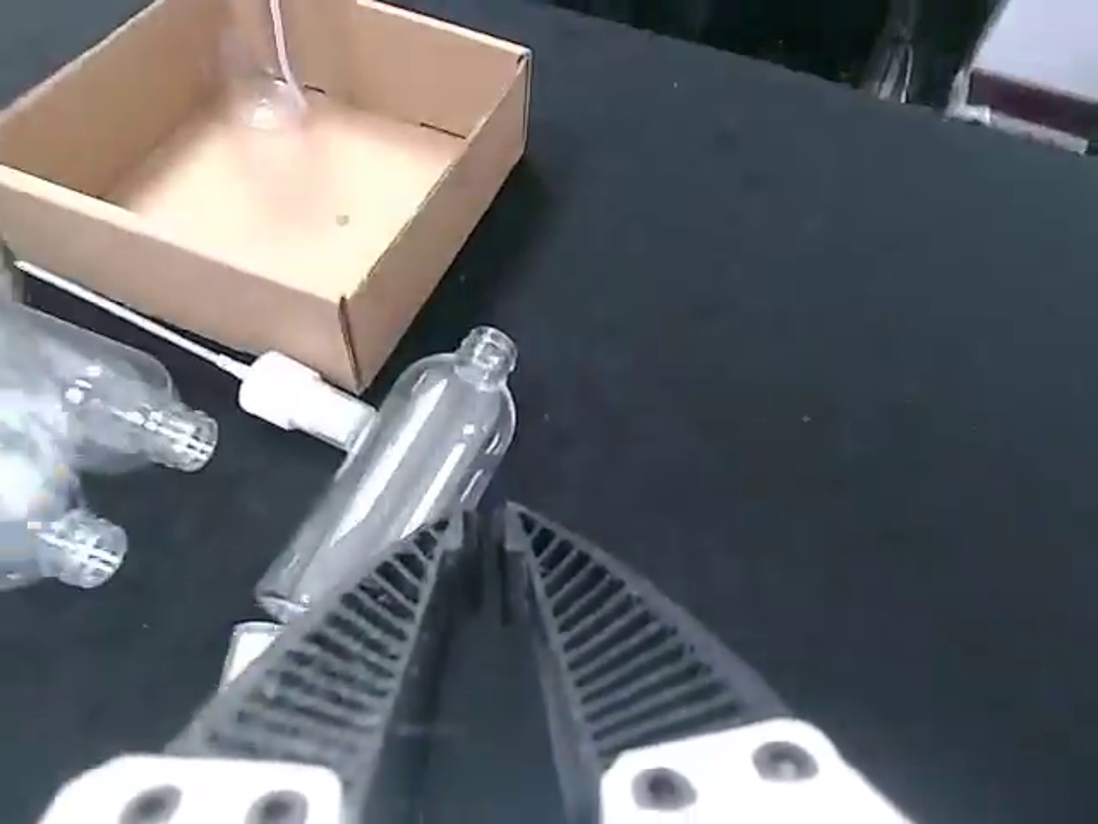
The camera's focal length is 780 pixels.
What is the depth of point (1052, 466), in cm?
26.3
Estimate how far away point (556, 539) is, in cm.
11.9
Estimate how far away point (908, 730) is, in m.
0.22
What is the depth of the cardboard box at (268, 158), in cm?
26.1
